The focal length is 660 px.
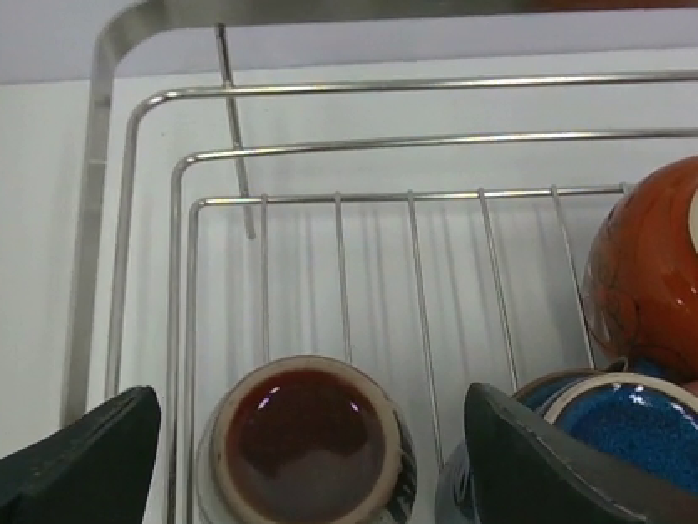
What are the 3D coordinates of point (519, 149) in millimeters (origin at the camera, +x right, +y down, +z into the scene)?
(78, -51, 313)

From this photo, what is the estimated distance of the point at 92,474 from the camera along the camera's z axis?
0.334 ft

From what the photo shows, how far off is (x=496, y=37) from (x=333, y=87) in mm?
89

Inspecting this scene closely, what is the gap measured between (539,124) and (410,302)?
4.40 inches

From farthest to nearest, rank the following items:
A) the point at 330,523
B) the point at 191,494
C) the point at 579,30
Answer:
the point at 579,30, the point at 191,494, the point at 330,523

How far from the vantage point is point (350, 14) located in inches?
8.07

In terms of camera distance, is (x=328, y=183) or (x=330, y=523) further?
(x=328, y=183)

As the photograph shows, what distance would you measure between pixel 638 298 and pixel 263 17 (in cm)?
14.5

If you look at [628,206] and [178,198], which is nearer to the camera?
[628,206]

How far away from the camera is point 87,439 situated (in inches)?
4.09

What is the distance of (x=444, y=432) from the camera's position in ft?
0.829

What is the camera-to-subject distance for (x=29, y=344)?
25.9cm

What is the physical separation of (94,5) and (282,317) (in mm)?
158

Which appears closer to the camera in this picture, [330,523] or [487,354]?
[330,523]

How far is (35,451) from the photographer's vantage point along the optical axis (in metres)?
0.098

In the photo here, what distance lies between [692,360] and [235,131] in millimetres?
168

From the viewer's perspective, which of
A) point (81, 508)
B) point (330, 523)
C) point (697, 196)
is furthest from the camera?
point (697, 196)

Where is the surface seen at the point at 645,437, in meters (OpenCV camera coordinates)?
(0.068, 0.041, 0.152)

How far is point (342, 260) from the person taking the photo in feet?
0.925

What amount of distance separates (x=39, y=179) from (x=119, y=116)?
1.90 inches

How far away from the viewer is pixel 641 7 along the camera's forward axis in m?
0.210

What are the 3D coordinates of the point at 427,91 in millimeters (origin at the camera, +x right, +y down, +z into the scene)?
(37, -81, 325)

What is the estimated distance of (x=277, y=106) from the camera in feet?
1.041
